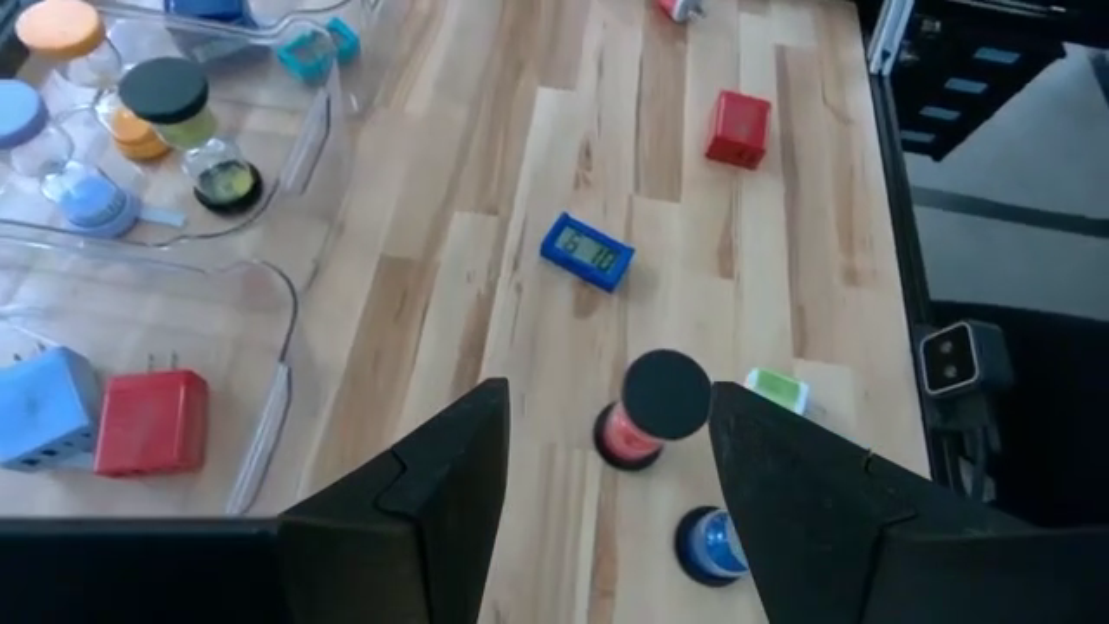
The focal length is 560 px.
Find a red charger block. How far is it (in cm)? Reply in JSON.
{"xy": [151, 441], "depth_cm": 30.8}
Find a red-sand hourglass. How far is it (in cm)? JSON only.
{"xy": [655, 415], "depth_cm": 27.7}
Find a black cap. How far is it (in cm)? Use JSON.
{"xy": [163, 85], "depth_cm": 32.2}
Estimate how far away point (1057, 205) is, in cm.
168.2
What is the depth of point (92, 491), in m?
0.322
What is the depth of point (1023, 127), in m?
1.816
